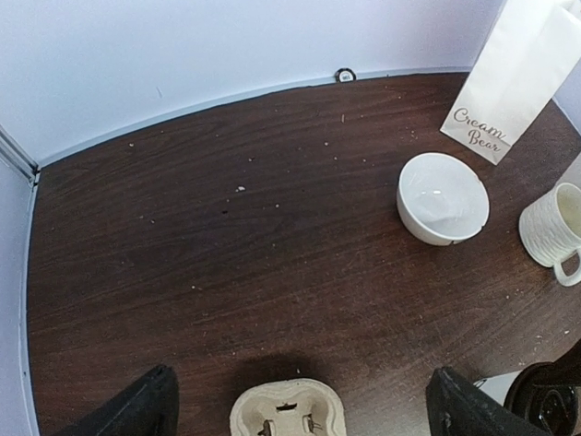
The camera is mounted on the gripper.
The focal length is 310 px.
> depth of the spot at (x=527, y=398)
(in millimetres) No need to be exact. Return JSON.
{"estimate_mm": 170}
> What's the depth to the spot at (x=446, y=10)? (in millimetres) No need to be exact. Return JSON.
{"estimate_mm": 440}
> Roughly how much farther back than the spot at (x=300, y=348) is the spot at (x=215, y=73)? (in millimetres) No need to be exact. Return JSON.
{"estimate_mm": 154}
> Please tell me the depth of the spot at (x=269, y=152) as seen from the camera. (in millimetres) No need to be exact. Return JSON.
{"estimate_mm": 434}
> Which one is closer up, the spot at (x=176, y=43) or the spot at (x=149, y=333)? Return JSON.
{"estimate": "spot at (x=149, y=333)"}
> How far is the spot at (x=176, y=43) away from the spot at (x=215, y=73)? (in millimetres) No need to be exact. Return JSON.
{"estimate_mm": 87}
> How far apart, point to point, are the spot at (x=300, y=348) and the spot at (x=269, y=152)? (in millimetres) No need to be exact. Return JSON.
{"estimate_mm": 265}
